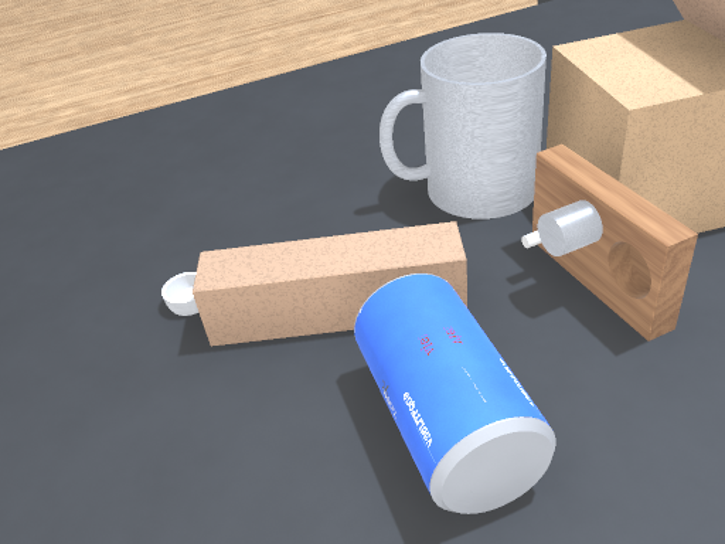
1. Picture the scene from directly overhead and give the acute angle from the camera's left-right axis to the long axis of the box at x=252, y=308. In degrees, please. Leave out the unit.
3
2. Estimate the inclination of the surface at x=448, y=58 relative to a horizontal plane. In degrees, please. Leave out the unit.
90
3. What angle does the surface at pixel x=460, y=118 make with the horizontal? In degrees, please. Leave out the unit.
90
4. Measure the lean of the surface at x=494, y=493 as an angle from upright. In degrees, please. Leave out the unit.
0
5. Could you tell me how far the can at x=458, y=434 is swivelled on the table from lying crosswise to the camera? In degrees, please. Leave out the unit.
71
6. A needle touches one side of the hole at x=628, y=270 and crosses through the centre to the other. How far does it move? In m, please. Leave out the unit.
0.04
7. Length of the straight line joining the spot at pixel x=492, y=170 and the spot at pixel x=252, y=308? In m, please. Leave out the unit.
0.20
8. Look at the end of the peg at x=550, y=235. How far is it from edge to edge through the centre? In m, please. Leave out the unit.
0.03
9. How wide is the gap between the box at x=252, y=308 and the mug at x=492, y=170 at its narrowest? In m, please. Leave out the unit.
0.07
